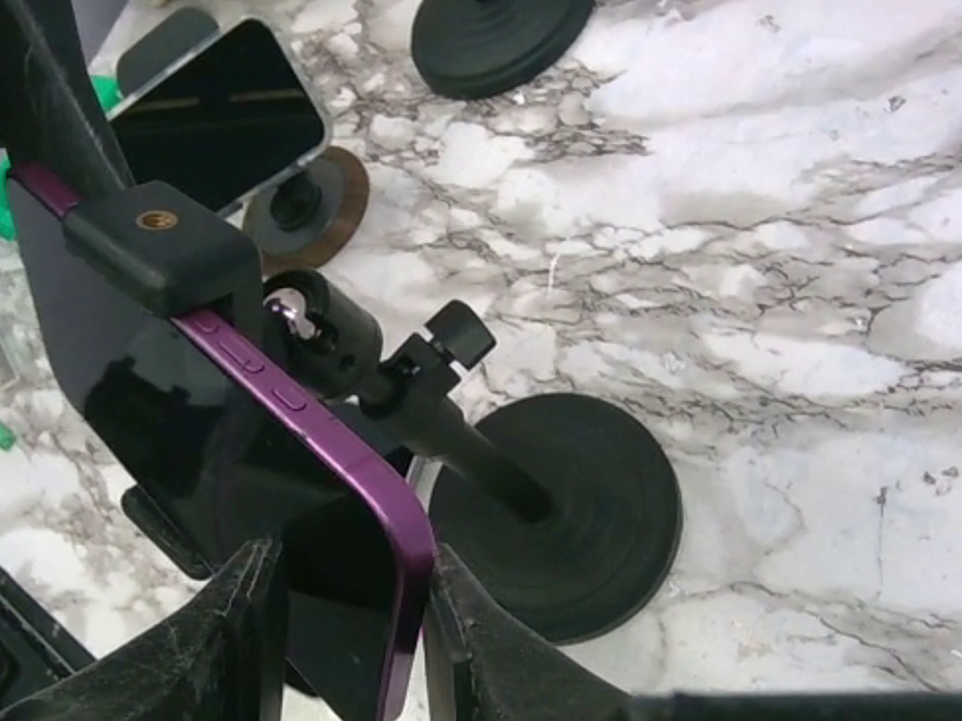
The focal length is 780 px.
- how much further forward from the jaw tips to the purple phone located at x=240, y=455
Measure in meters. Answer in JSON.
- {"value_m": 0.014}
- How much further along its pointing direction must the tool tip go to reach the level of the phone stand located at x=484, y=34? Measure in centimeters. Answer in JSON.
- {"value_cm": 38.7}
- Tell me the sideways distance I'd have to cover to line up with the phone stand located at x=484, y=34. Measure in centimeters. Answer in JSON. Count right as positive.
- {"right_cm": 6.6}
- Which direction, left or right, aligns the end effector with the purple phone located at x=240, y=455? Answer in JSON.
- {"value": "left"}
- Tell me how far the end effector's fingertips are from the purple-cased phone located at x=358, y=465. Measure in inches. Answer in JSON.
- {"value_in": 1.2}
